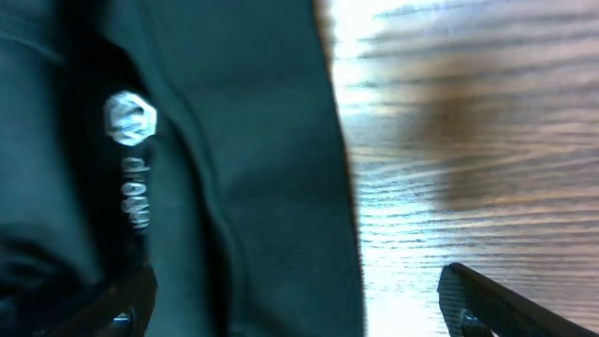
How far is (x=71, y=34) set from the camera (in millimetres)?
96

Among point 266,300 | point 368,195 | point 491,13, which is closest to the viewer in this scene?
point 491,13

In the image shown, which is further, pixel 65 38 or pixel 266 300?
pixel 266 300

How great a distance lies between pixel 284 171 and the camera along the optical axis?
126 millimetres

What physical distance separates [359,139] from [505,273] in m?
0.077

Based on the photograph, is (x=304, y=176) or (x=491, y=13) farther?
(x=304, y=176)

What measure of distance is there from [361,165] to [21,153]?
0.384 feet

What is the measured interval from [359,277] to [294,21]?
4.27 inches

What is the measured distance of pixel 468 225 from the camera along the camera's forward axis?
0.376 feet

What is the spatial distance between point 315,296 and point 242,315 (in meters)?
0.037

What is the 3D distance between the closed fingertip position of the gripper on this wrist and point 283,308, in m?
0.060

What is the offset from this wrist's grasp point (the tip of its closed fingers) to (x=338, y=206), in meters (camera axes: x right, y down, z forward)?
(0.017, -0.019, 0.031)

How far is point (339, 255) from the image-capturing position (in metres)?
0.133

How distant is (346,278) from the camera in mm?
136

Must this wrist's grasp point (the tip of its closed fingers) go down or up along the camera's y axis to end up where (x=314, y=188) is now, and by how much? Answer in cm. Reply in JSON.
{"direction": "up", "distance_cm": 2.6}

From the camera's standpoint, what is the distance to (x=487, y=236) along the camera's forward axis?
0.114 meters

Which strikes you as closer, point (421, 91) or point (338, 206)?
point (421, 91)

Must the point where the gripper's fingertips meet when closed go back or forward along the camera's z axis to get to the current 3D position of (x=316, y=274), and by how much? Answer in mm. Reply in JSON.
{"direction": "forward", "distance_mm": 43}

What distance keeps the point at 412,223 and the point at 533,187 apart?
1.66 inches

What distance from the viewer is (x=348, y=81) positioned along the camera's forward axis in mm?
111

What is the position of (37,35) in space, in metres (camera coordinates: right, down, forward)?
(-0.077, -0.040, 0.090)

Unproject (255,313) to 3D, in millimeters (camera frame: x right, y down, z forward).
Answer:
(-20, 71, 147)

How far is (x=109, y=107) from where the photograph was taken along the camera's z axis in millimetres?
110

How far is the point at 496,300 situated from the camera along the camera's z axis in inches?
2.71

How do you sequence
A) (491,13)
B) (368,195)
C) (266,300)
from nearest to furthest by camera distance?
1. (491,13)
2. (368,195)
3. (266,300)

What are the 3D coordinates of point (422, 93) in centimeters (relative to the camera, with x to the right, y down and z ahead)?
(4.3, -2.6, 10.4)
